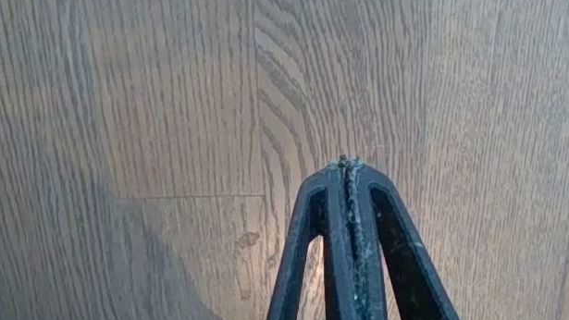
Depth of the point at [50, 195] from the viewer? 48.6 centimeters.
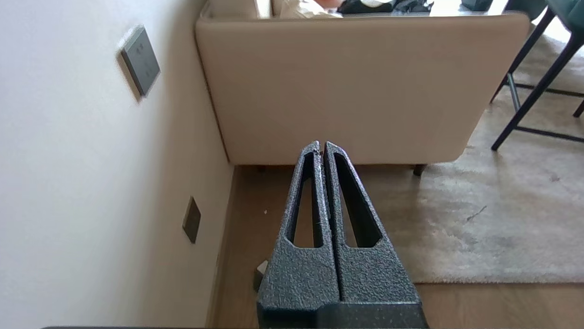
Depth of the point at [551, 169] from the viewer? 126.0 centimeters.
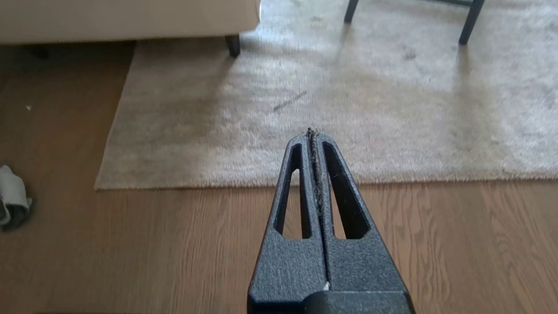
Depth of the point at [435, 100] from the viewer? 84.9 centimeters.
